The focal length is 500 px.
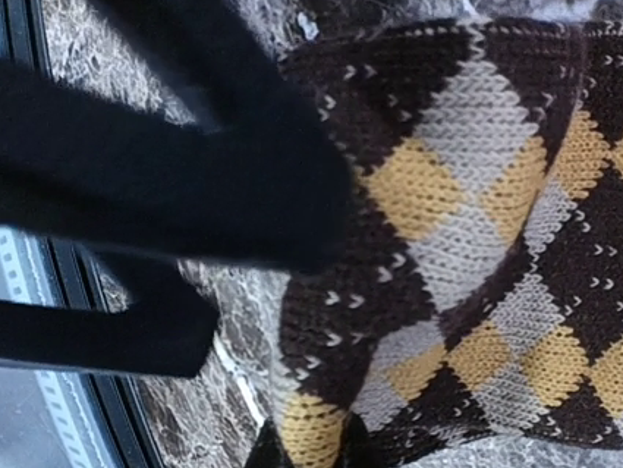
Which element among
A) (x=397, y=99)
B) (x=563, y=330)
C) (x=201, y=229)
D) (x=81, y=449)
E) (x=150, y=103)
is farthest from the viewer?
(x=81, y=449)

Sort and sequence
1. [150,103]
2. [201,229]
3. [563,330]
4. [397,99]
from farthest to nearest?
[150,103]
[563,330]
[397,99]
[201,229]

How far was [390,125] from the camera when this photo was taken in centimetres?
6.2

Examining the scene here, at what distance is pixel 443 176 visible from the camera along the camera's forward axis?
0.062 metres

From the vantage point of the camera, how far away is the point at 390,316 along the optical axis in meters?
0.064

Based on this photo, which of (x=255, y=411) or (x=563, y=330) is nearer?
(x=563, y=330)

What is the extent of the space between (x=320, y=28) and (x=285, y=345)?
0.278ft

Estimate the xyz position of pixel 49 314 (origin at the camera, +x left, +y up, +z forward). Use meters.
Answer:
(0.041, -0.012, 0.070)

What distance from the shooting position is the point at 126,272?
0.080m

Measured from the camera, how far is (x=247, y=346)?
6.29 inches

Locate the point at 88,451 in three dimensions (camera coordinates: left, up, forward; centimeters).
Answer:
(13.6, -13.0, 26.4)

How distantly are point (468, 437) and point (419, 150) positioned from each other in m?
0.070

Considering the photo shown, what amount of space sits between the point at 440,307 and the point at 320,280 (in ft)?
0.055

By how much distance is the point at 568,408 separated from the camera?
8.3 cm

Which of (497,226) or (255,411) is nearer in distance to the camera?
(497,226)

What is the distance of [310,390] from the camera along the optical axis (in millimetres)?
64

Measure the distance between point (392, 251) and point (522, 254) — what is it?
0.036 m

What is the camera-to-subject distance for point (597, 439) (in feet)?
0.270

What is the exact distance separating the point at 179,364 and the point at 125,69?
0.427ft

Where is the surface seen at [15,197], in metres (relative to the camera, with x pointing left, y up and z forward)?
(0.021, 0.003, 0.031)

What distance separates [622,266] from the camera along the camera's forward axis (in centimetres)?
7.7

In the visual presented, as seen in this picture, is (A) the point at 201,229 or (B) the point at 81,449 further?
(B) the point at 81,449

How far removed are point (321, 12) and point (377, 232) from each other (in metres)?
0.078
